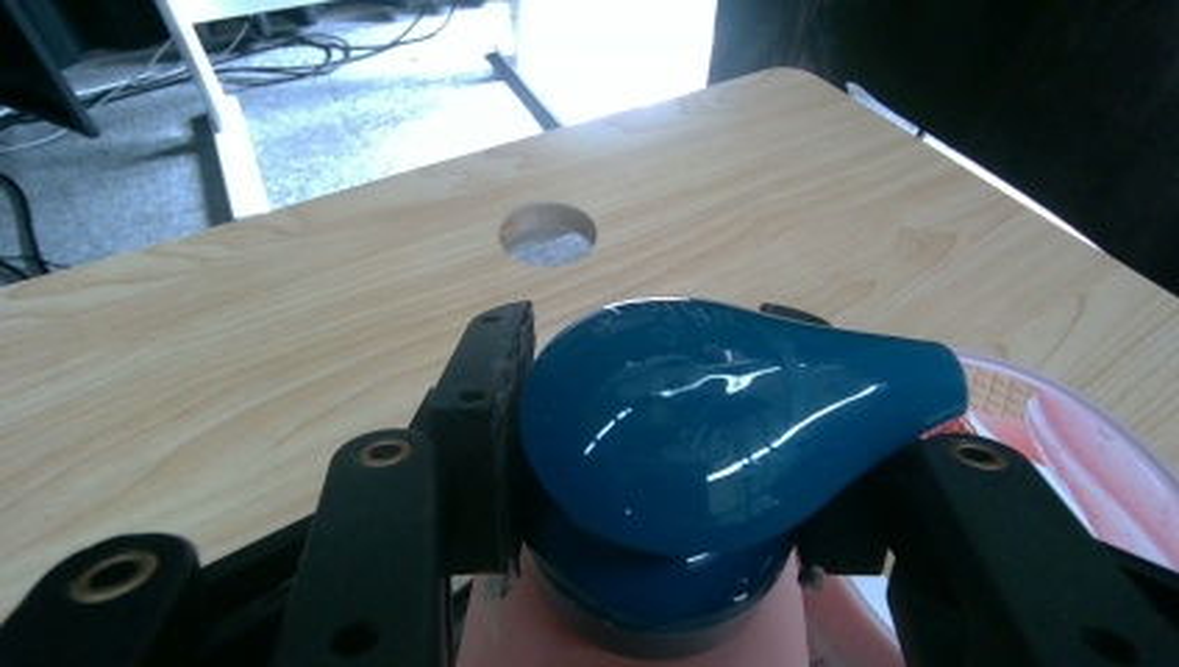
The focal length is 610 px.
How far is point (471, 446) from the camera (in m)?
0.076
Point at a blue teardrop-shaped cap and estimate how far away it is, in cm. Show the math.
Position in the image: (713, 409)
Edges: (523, 398), (876, 462)
Span in the image = √((876 − 523)² + (462 − 398)²) = 359 px
Real span ≈ 4.6 cm
Depth = focal length × real span ÷ span in the image = 610 × 4.6 ÷ 359 = 7.8 cm
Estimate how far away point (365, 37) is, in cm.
175.8
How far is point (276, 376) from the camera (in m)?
0.247
